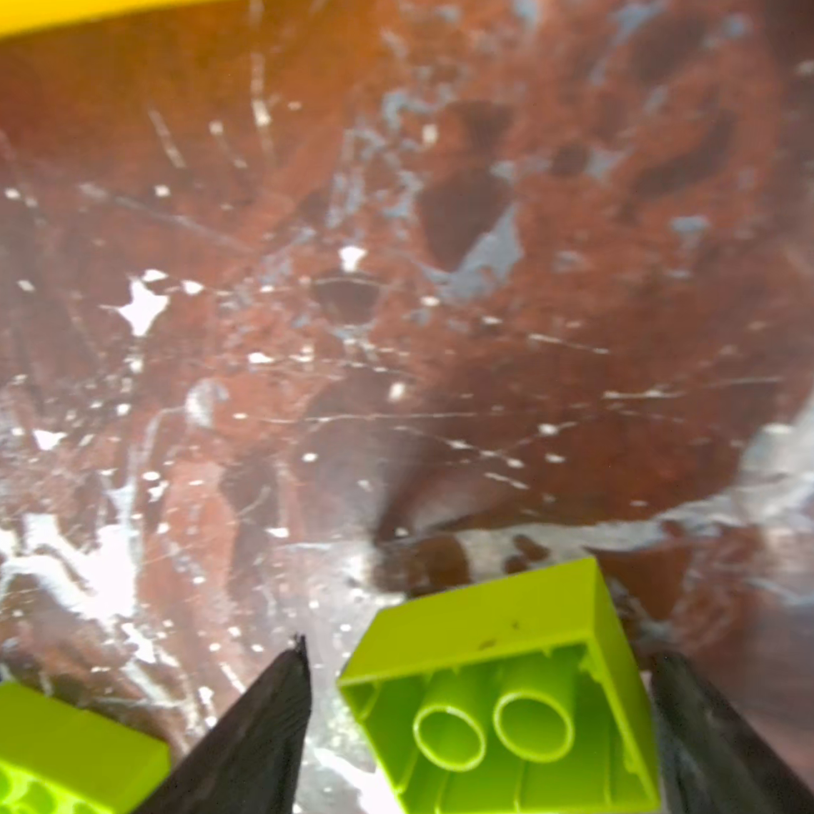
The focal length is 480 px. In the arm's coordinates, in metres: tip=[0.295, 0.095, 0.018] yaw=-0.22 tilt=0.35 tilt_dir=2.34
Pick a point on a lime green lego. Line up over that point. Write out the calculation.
Lime green lego: at (488, 682)
Spot straight below the gripper: (467, 674)
Gap right in the image: about 0.006 m
Gap up in the image: about 0.006 m
Image right, in the arm's axes = (cos(yaw), sin(yaw)) = (cos(-0.22), sin(-0.22)) = (0.976, -0.218)
Image up, in the arm's axes = (-sin(yaw), cos(yaw)) = (0.218, 0.976)
Move = gap right * image right + gap up * image up = 0.006 * (0.976, -0.218) + 0.006 * (0.218, 0.976) = (0.007, 0.005) m
Target = tip + move = (0.295, 0.095) + (0.007, 0.005) = (0.302, 0.100) m
Length of the move = sqrt(0.007^2 + 0.005^2) = 0.009 m
Lined up to begin with (within 0.02 m)? 0.009 < 0.02, so yes
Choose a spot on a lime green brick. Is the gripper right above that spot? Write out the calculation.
Lime green brick: at (31, 762)
Spot straight below the gripper: (467, 674)
Gap right in the image: about -0.128 m
Gap up in the image: about -0.056 m
Image right, in the arm's axes = (cos(yaw), sin(yaw)) = (cos(-0.22), sin(-0.22)) = (0.976, -0.218)
Image up, in the arm's axes = (-sin(yaw), cos(yaw)) = (0.218, 0.976)
Move = gap right * image right + gap up * image up = -0.128 * (0.976, -0.218) + (-0.056) * (0.218, 0.976) = (-0.137, -0.027) m
Target = tip + move = (0.295, 0.095) + (-0.137, -0.027) = (0.158, 0.068) m
Length of the move = sqrt((-0.137)^2 + (-0.027)^2) = 0.140 m
Lined up (within 0.02 m)? 0.140 >= 0.02, so no
